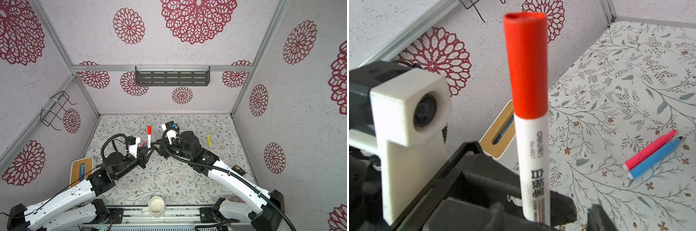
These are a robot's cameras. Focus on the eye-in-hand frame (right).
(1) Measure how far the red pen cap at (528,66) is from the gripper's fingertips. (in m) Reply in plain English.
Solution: Straight-line range from the fingertips to the red pen cap at (528,66): 0.063 meters.
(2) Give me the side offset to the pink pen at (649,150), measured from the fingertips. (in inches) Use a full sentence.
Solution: The horizontal offset in the image from the tool tip to the pink pen at (649,150) is 8.0 inches right.
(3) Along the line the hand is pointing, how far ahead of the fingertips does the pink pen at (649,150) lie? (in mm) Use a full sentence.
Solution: The remaining forward travel before the fingers are even with the pink pen at (649,150) is 255 millimeters.
